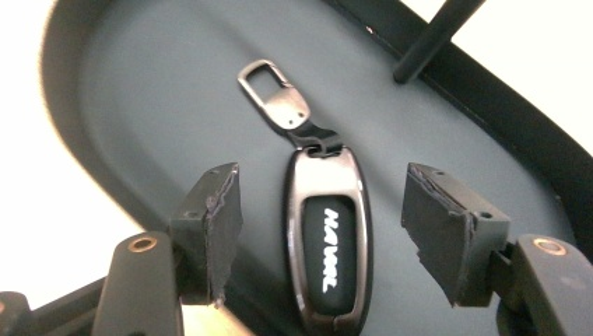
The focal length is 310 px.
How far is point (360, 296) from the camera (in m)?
0.137
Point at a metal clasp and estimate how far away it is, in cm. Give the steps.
Pixel: (284, 108)
Edge pixels: (259, 108), (288, 83)
Apparent size = √((288 − 259)² + (108 − 83)²) = 38 px
Real size ≈ 2.1 cm
Distance = focal length × real size ÷ apparent size = 310 × 2.1 ÷ 38 = 17.1 cm
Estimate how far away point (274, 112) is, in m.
0.161
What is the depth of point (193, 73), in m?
0.166
